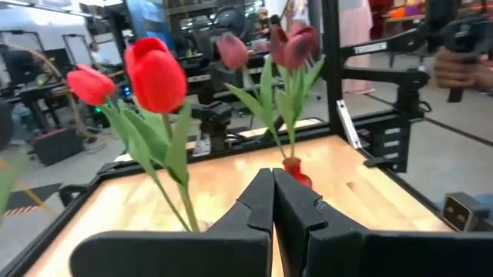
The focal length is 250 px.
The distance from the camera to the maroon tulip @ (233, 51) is 13.2in.
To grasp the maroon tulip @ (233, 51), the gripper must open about 1.4in.
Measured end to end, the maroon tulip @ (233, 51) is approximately 2.1in.
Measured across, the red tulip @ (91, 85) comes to 1.6in.
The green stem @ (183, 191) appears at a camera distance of 9.4in.
